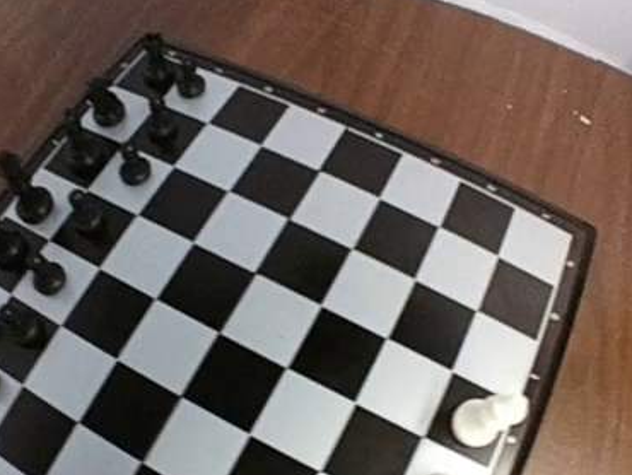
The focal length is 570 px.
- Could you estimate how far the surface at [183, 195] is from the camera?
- Somewhere near 26.8 centimeters.
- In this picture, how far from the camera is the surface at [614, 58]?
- About 42.4 centimeters from the camera.
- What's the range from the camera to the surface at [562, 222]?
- 27.8 centimeters from the camera.
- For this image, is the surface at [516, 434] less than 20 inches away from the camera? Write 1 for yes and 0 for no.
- 1
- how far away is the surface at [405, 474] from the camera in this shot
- 21.3 centimeters or so.
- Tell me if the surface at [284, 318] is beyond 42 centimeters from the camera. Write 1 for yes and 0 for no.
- 0
